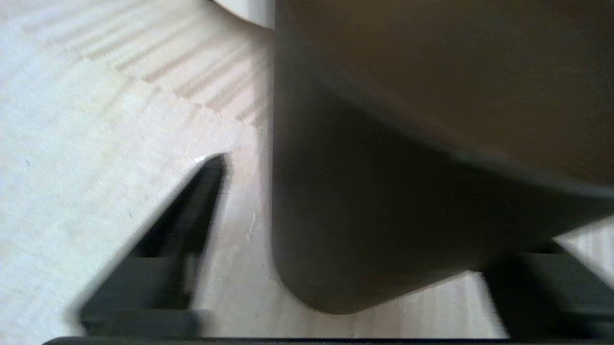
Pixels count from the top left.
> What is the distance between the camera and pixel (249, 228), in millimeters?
I'd estimate 160 millimeters.
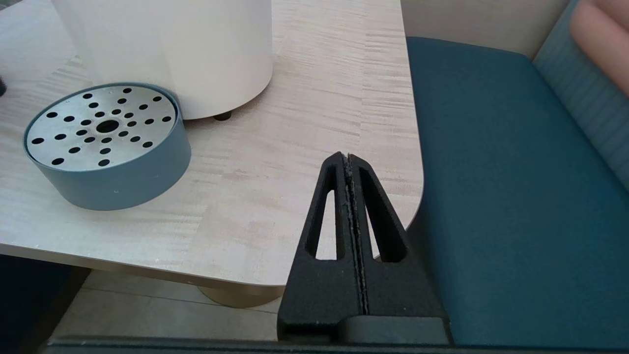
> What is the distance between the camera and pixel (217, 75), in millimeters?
I'd estimate 315 millimeters.
